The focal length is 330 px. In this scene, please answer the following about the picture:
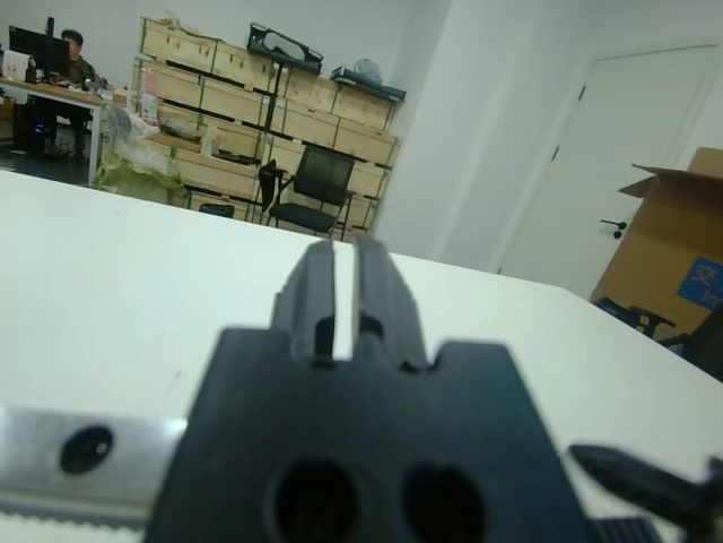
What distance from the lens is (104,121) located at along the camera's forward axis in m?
2.356

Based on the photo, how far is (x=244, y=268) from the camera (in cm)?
48.5

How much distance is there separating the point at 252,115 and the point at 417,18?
1.641 metres

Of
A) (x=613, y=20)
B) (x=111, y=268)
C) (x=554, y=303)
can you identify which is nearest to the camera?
(x=111, y=268)

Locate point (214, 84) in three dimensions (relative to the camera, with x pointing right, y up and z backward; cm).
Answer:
(-102.2, 151.3, -266.6)

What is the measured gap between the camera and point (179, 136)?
105.15 inches

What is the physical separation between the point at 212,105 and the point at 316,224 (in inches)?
54.89

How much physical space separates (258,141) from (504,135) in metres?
2.012

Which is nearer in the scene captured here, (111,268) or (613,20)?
(111,268)

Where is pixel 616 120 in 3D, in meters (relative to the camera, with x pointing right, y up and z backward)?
(1.874, 1.043, -2.242)

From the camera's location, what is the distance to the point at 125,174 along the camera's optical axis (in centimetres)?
210.4

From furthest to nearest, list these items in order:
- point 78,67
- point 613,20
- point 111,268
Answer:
1. point 78,67
2. point 613,20
3. point 111,268

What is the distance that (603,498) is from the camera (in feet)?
0.838

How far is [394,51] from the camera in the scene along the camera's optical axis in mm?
3085

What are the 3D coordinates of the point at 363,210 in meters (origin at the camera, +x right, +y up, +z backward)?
(0.191, 0.553, -2.957)

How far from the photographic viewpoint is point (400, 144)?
106.10 inches

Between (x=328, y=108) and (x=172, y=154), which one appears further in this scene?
(x=328, y=108)

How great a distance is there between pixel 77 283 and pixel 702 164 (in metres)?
2.565

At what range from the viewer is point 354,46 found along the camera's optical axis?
119.26 inches

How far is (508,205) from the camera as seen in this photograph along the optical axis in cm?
286.8

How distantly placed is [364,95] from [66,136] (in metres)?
2.738

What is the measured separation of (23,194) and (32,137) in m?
3.406
